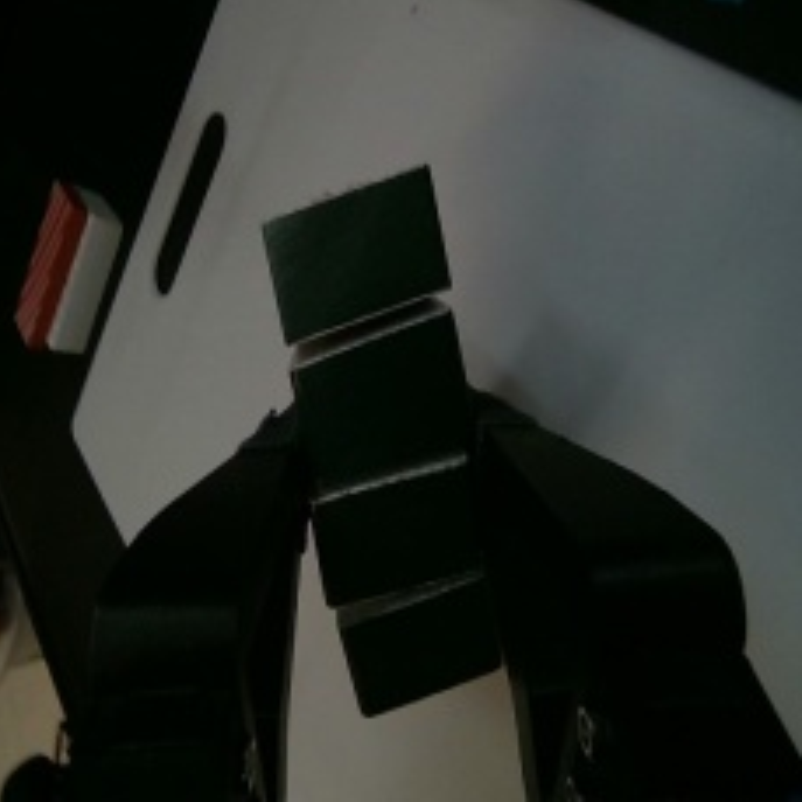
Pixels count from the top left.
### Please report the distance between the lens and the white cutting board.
0.182 m

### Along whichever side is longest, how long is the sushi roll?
0.034 m

